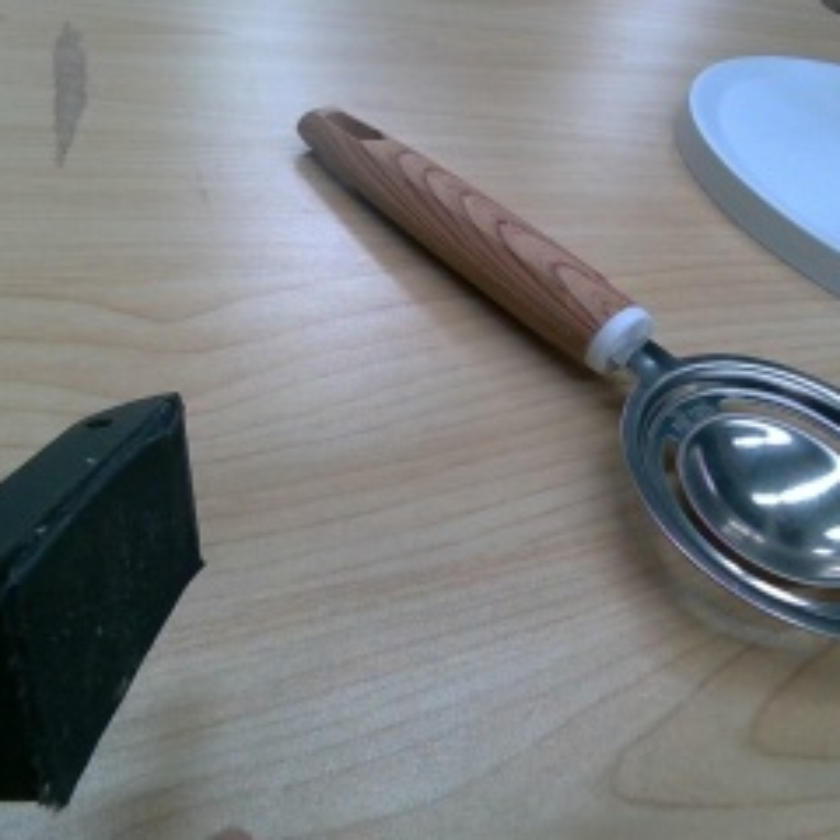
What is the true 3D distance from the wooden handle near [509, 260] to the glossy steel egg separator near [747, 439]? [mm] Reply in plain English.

The real-world distance between the wooden handle near [509, 260] and the glossy steel egg separator near [747, 439] is approximately 68 mm.

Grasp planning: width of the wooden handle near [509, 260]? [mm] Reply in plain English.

The width across the wooden handle near [509, 260] works out to 19 mm.

